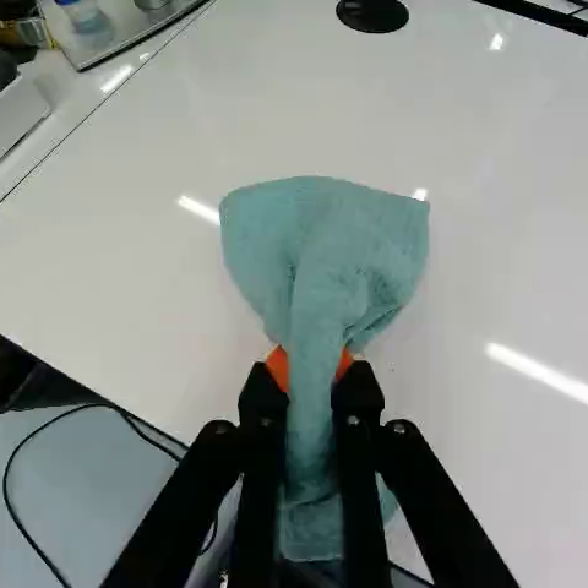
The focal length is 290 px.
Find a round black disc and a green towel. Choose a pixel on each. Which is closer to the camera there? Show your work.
Round black disc: at (374, 14), depth ≈ 34.8 cm
Green towel: at (326, 252), depth ≈ 17.0 cm
Compare the depths: 17.0 < 34.8
Closer to the camera: green towel
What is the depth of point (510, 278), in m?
0.228
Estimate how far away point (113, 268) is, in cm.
23.0
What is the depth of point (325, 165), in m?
0.267
